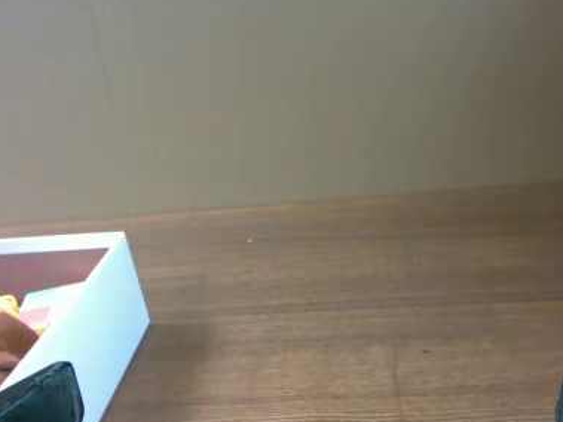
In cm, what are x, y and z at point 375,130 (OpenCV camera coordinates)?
(11.7, -10.1, 59.3)

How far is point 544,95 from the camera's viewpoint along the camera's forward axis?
1.853 ft

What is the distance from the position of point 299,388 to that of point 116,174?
0.41 metres

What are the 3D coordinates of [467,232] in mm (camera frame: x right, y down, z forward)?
(206, 24, 517)

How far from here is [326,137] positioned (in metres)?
0.60

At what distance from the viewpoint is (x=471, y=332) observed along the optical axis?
37.2cm

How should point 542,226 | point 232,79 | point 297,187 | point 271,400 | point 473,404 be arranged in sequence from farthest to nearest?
point 297,187
point 232,79
point 542,226
point 271,400
point 473,404

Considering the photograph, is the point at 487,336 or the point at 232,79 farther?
the point at 232,79

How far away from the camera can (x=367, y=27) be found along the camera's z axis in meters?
0.54

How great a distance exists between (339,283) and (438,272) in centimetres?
9.7

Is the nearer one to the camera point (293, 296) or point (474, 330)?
point (474, 330)

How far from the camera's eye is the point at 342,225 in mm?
564

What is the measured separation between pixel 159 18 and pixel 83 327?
1.202ft

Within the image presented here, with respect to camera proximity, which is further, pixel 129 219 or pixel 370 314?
pixel 129 219

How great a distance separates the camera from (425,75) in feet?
1.84

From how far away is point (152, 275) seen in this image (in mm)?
510

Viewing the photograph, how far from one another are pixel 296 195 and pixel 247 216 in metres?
0.07

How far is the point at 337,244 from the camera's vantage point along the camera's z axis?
524 mm

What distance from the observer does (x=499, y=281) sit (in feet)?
1.40

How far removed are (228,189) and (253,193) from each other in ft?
0.11

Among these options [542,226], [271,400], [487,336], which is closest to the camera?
[271,400]

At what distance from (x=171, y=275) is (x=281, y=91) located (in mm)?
248

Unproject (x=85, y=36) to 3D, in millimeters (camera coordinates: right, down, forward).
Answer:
(-220, -197, 562)
